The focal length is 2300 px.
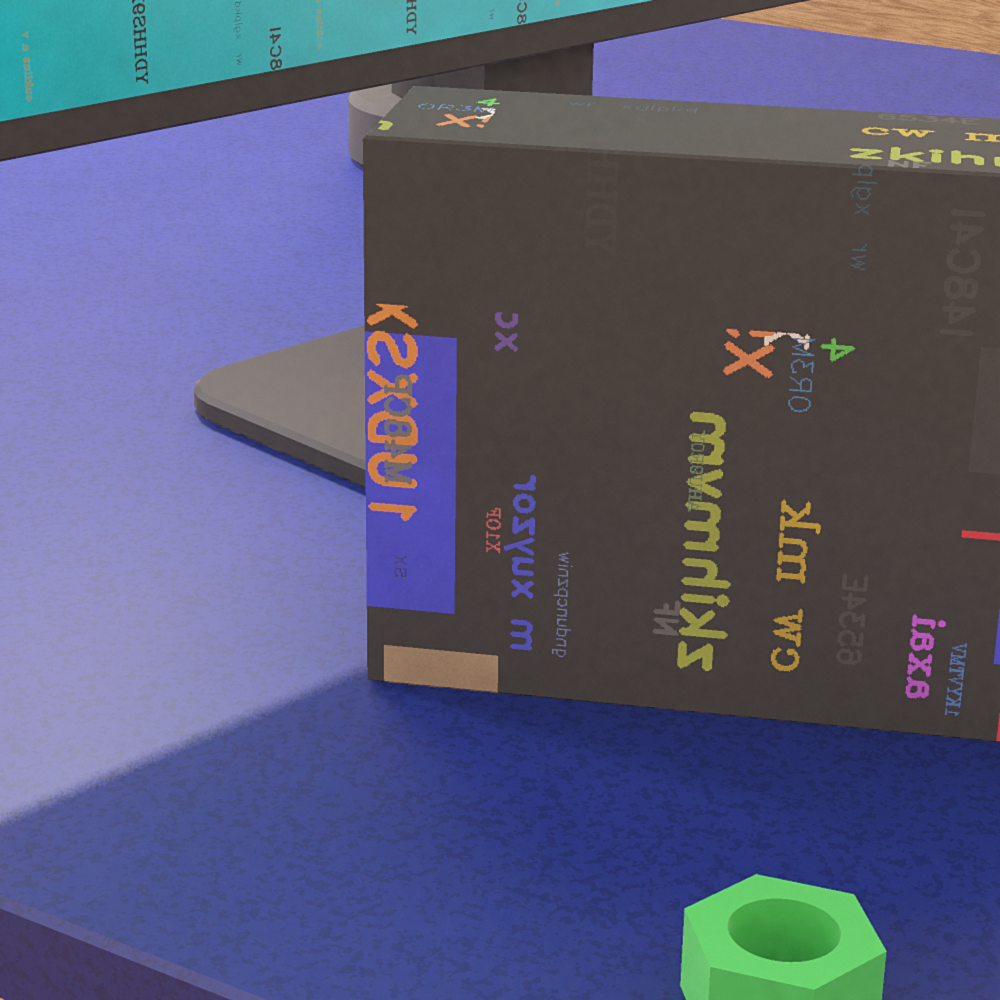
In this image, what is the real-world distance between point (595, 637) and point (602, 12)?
281 mm

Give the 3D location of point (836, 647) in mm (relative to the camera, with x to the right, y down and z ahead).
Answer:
(90, 39, 612)

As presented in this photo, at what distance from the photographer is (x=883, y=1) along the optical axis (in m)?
4.478

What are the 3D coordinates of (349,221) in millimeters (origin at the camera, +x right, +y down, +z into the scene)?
(-69, -129, 1062)

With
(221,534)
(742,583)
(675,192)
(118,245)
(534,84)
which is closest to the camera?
(675,192)

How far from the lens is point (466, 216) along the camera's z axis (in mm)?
584

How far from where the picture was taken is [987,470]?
58.5cm

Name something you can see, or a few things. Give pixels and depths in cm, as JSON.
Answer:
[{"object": "nut", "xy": [780, 936], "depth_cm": 51.0}]

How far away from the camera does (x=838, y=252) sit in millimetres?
570

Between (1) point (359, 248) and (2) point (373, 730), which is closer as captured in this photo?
(2) point (373, 730)

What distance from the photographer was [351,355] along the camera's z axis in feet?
2.827

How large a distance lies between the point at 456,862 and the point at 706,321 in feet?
0.491

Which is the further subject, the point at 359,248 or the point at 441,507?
the point at 359,248

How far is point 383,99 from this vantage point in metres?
1.135

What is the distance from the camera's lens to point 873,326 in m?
0.576

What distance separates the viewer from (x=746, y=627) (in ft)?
2.015

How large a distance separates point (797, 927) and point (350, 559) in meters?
0.249

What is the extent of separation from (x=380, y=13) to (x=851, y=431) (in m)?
0.240
